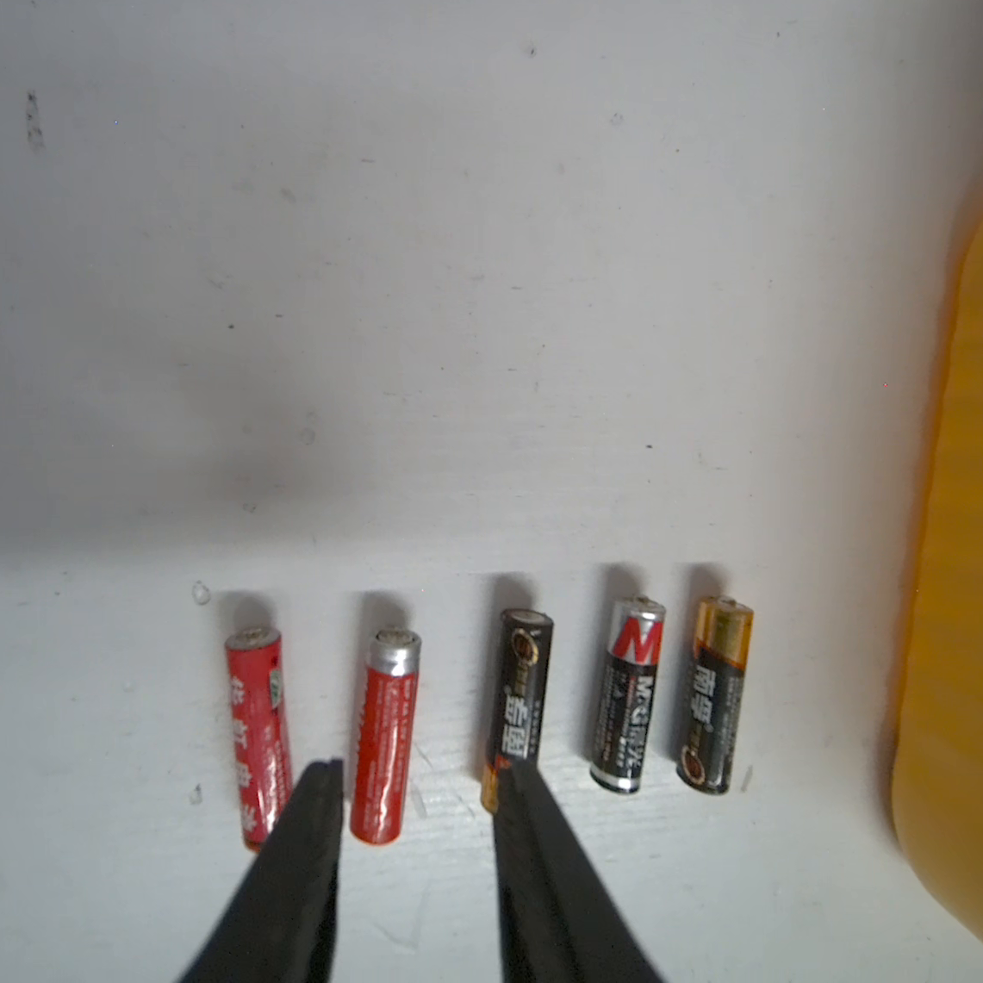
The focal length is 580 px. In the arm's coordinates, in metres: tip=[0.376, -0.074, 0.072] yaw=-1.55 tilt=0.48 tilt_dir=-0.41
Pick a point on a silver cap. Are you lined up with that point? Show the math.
Silver cap: at (395, 653)
Spot straight below the gripper: (384, 672)
Error right in the picture ≈ 0.003 m
Error up in the picture ≈ 0.004 m
Picture right, in the arm's axes = (cos(yaw), sin(yaw)) = (cos(-1.55), sin(-1.55)) = (0.021, -1.000)
Picture up, in the arm's axes = (-sin(yaw), cos(yaw)) = (1.000, 0.021)
Move = error right * picture right + error up * picture up = 0.003 * (0.021, -1.000) + 0.004 * (1.000, 0.021) = (0.004, -0.003) m
Target = tip + move = (0.376, -0.074) + (0.004, -0.003) = (0.380, -0.077) m
Length of the move = sqrt(0.004^2 + (-0.003)^2) = 0.005 m
Lined up (within 0.02 m)? 0.005 < 0.02, so yes
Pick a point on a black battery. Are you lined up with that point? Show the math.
Black battery: at (519, 701)
Spot straight below the gripper: (384, 672)
Error right in the picture ≈ 0.035 m
Error up in the picture ≈ -0.009 m
Picture right, in the arm's axes = (cos(yaw), sin(yaw)) = (cos(-1.55), sin(-1.55)) = (0.021, -1.000)
Picture up, in the arm's axes = (-sin(yaw), cos(yaw)) = (1.000, 0.021)
Move = error right * picture right + error up * picture up = 0.035 * (0.021, -1.000) + (-0.009) * (1.000, 0.021) = (-0.008, -0.035) m
Target = tip + move = (0.376, -0.074) + (-0.008, -0.035) = (0.368, -0.109) m
Length of the move = sqrt((-0.008)^2 + (-0.035)^2) = 0.036 m
Lined up (within 0.02 m)? 0.036 >= 0.02, so no
